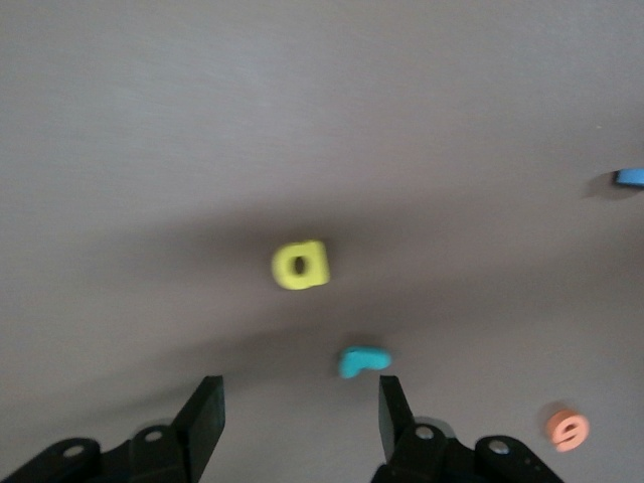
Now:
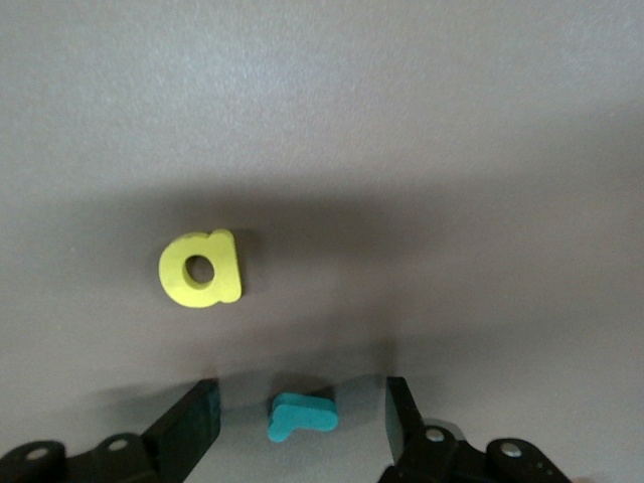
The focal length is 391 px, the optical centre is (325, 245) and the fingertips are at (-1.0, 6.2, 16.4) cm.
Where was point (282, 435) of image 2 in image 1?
[351, 372]
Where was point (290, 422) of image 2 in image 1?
[357, 363]
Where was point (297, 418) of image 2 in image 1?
[361, 361]
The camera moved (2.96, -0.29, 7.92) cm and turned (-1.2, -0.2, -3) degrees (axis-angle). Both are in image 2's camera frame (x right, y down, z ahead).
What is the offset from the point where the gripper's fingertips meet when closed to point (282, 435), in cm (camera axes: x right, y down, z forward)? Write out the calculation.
In image 1: (351, 372)
Lens distortion: small
Without the rotation = (351, 372) rotated by (1.2, 0.2, 3) degrees = (346, 364)
Shift in y = 364 - 435 = -71 px
Pixels from centre = 364 - 245 = 119 px
Depth = (focal length × move down - pixels from centre × move ahead) / shift = (391 × (-0.29) - 119 × 7.92) / (-71) = (-113.39 - 942.48) / (-71) = -1055.87 / (-71) = 14.9 cm
Right of the camera = (x - centre x) × depth / focal length = (282 - 325) × 14.9 / 391 = -1.6 cm
Down from the camera = (y - centre y) × depth / focal length = (435 - 245) × 14.9 / 391 = 7.2 cm
From the fingertips = (right, down, depth) - fingertips = (-1.6, 7.2, 14.9) - (-1.0, 6.2, 16.4) = (-0.6, 1.0, -1.5) cm
Would the fingertips close on that exact spot? yes
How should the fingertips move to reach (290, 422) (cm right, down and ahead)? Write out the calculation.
In image 1: (357, 363)
Lens distortion: small
Without the rotation = (357, 363) rotated by (1.2, 0.2, 3) degrees = (352, 356)
Shift in y = 356 - 422 = -66 px
Pixels from centre = 356 - 245 = 111 px
Depth = (focal length × move down - pixels from centre × move ahead) / shift = (391 × (-0.29) - 111 × 7.92) / (-66) = (-113.39 - 879.12) / (-66) = -992.51 / (-66) = 15.0 cm
Right of the camera = (x - centre x) × depth / focal length = (290 - 325) × 15.0 / 391 = -1.3 cm
Down from the camera = (y - centre y) × depth / focal length = (422 - 245) × 15.0 / 391 = 6.8 cm
From the fingertips = (right, down, depth) - fingertips = (-1.3, 6.8, 15.0) - (-1.0, 6.2, 16.4) = (-0.3, 0.6, -1.4) cm
Would the fingertips close on that exact spot? yes
